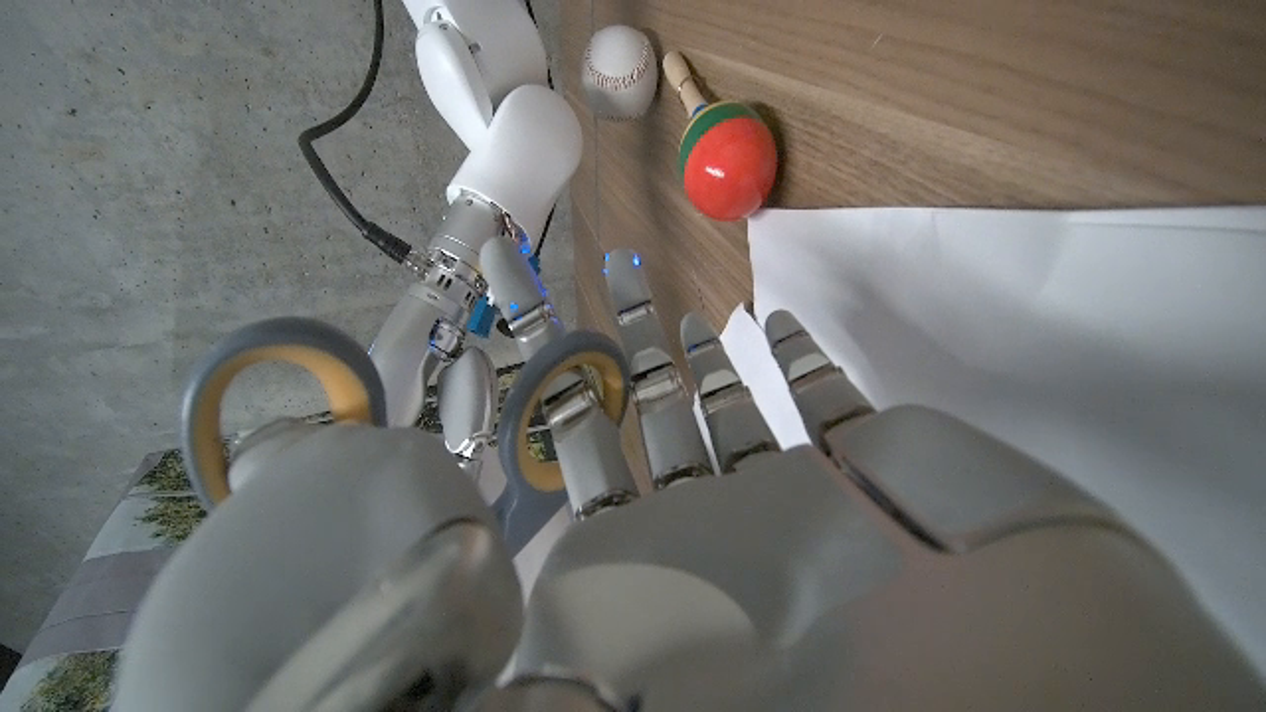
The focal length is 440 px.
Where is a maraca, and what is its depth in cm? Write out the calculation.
Location: (726, 151)
Edge pixels: (682, 139), (764, 126)
Span in pixels = √((764 − 682)² + (139 − 126)²) = 83 px
True span ≈ 4.6 cm
Distance = focal length × true span / span in pixels = 440 × 4.6 / 83 = 24.4 cm
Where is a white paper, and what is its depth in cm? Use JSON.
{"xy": [1065, 325], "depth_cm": 14.0}
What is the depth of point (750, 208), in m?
0.26
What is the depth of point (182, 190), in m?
0.71
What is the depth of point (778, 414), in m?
0.29
